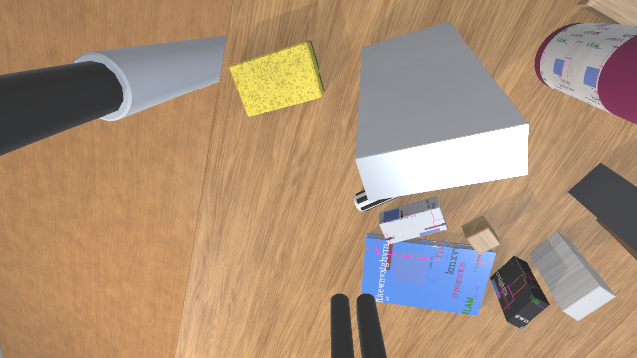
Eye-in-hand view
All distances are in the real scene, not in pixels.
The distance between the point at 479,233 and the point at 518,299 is 9.0 centimeters.
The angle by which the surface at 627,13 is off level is 0°.
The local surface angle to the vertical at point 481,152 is 78°.
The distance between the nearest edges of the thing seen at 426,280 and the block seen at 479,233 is 0.6 centimeters.
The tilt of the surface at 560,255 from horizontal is 90°.
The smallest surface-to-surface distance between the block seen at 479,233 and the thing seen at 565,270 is 5.7 centimeters.
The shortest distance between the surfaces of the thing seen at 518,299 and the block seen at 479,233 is 4.6 centimeters.
